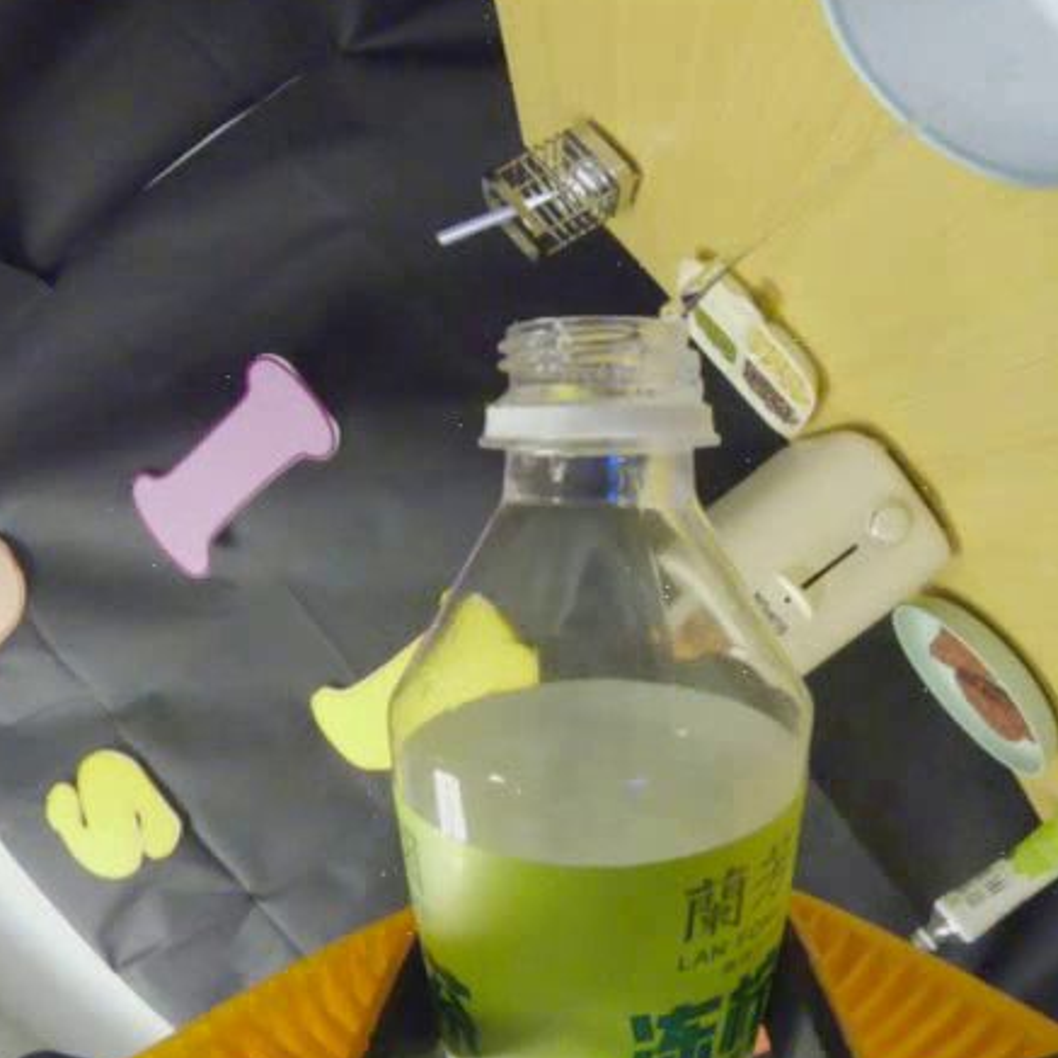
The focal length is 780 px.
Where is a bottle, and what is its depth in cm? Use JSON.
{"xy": [596, 708], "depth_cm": 9.2}
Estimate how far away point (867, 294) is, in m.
0.367
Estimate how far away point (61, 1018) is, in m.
1.058
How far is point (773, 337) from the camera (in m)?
0.471
